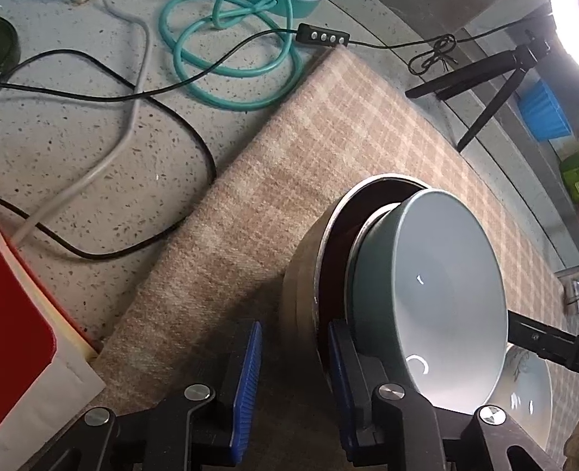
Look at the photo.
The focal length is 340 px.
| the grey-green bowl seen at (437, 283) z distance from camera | 156 mm |
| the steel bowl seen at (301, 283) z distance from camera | 133 mm |
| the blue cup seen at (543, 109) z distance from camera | 403 mm |
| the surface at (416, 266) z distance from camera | 151 mm |
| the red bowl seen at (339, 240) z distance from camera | 141 mm |
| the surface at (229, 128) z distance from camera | 250 mm |
